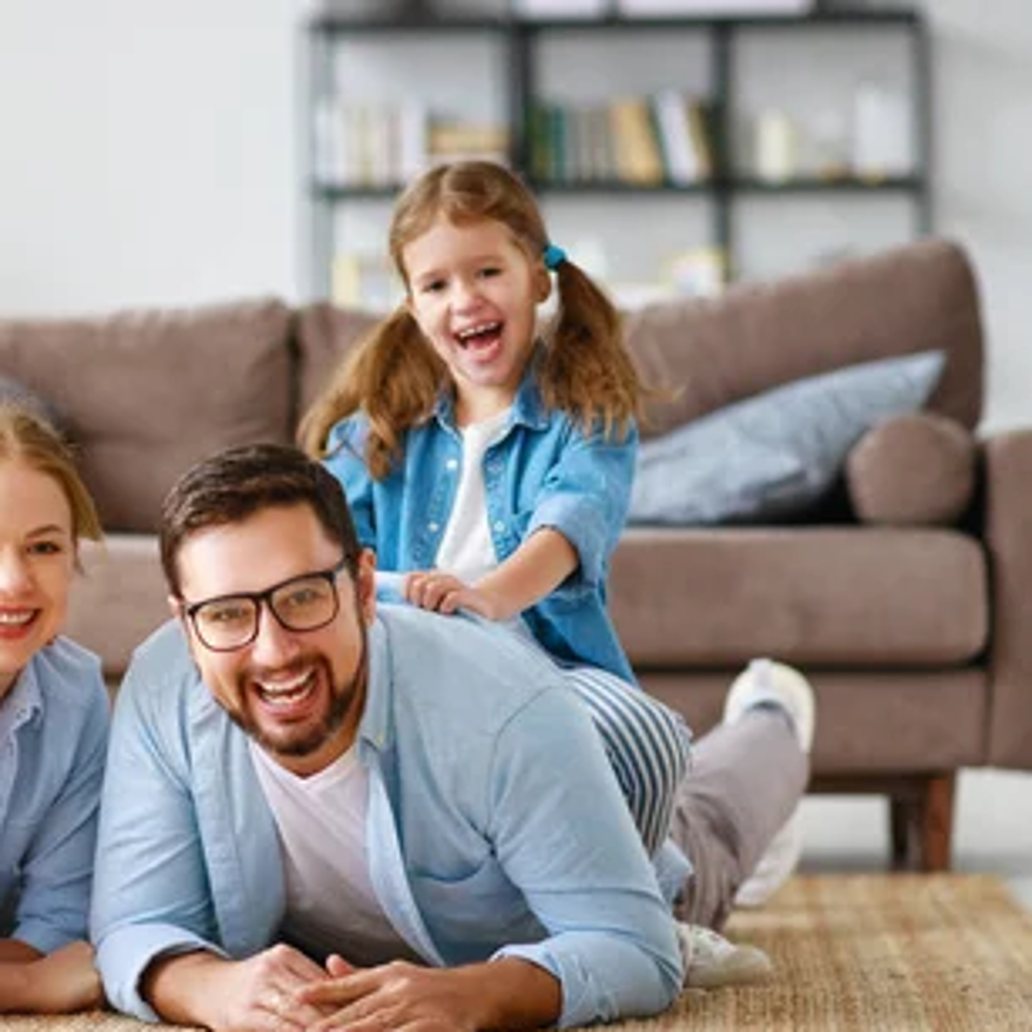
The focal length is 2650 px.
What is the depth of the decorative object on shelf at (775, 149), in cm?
741.8
